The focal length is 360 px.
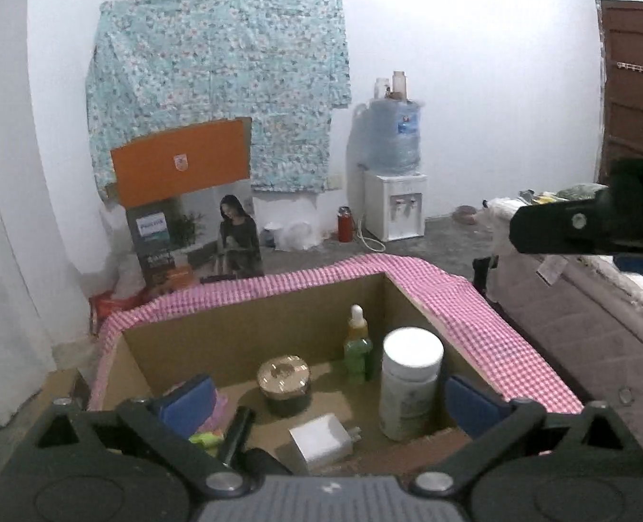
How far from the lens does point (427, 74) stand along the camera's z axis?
178.0 cm

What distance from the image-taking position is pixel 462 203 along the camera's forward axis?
215.6cm

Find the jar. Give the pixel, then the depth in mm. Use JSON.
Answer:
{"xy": [284, 382], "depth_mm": 352}

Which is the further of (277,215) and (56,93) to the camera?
(277,215)

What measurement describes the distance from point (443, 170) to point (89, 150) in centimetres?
204.8

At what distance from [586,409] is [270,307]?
325mm

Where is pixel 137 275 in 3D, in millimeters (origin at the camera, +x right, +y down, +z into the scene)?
(-817, 51, 1424)

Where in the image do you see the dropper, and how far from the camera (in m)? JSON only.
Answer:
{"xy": [358, 346], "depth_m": 0.374}

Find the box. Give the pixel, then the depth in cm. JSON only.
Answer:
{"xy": [250, 323], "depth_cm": 36.9}

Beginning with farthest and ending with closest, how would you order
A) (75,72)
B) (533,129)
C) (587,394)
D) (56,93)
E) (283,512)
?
1. (533,129)
2. (75,72)
3. (56,93)
4. (587,394)
5. (283,512)

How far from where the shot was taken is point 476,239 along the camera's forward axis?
1893mm

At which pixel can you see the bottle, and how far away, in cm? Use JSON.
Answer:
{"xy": [411, 385], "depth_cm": 27.3}

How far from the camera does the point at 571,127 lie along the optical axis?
2092mm

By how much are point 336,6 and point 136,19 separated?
1.070m

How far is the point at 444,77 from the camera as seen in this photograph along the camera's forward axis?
1801 mm

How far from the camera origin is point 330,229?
2.077 m

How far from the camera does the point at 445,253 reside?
1.770 m

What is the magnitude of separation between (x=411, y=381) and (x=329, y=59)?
1.825 meters

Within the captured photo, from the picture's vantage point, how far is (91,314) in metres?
1.290

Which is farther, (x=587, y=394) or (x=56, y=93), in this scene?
(x=56, y=93)

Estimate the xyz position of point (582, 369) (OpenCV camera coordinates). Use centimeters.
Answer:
(53.6, 21.2, 55.9)
